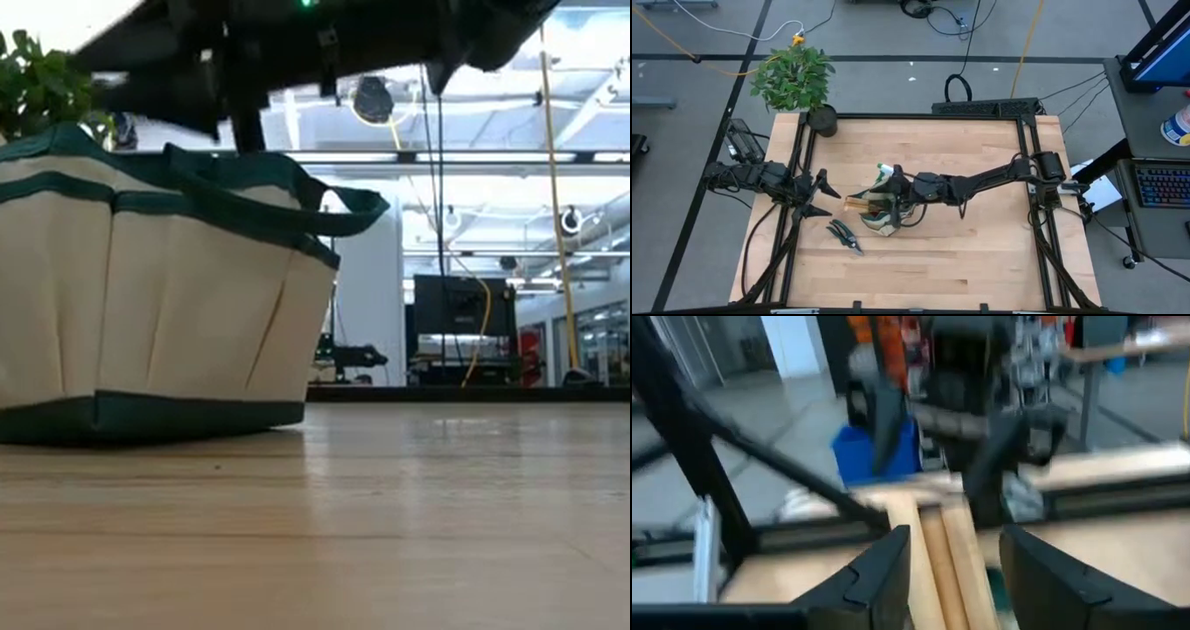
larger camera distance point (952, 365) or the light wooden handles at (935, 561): point (952, 365)
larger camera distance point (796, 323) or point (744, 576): point (796, 323)
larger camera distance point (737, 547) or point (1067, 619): point (737, 547)
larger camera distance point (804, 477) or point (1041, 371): point (1041, 371)
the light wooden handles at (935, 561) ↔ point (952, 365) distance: 15.4 centimetres
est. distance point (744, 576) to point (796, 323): 511.5 centimetres
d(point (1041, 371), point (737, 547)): 189.6 centimetres
